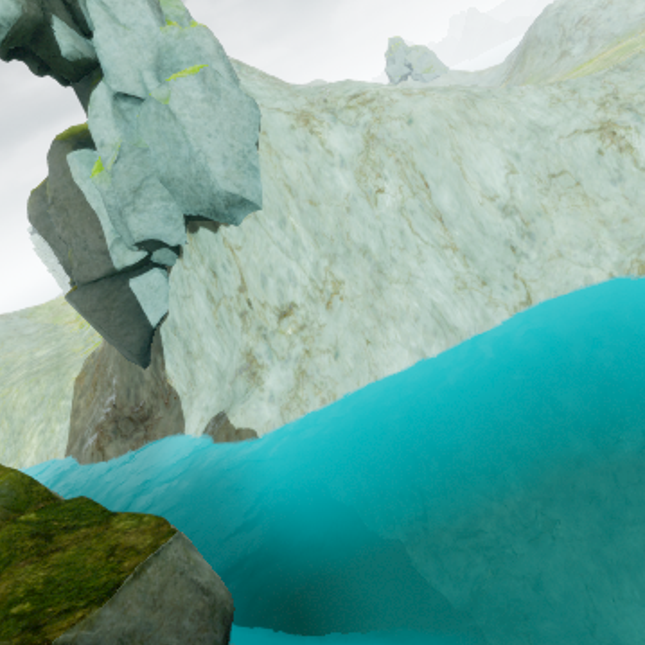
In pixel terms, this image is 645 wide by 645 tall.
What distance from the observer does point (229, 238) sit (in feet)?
82.9

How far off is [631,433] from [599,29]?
41.1 metres

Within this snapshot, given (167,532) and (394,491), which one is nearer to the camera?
(167,532)

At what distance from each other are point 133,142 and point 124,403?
551 inches

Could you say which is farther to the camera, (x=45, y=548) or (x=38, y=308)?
(x=38, y=308)

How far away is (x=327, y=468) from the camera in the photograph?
22505mm

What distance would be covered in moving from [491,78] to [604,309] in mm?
54698

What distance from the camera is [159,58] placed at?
2372cm

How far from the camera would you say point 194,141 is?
22781mm

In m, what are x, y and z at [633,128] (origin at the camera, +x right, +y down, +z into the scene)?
(11.72, -7.36, 20.70)

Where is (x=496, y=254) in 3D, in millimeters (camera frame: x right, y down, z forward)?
(6936, -2790, 22434)

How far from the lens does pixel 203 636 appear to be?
10856 millimetres

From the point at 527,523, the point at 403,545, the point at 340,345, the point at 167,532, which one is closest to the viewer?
the point at 167,532

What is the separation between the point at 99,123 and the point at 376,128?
11491 millimetres

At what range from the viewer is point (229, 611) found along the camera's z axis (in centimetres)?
1158

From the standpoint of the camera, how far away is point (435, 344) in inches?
870

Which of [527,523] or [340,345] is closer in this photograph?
[527,523]

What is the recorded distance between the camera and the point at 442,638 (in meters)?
16.5

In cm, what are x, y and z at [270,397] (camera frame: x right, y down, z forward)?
(-212, 300, 2414)

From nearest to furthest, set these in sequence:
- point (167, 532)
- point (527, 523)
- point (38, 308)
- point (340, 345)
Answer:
point (167, 532)
point (527, 523)
point (340, 345)
point (38, 308)

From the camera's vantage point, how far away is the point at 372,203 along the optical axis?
23314mm

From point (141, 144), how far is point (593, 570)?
75.1 ft

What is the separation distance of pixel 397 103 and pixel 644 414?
49.8 feet
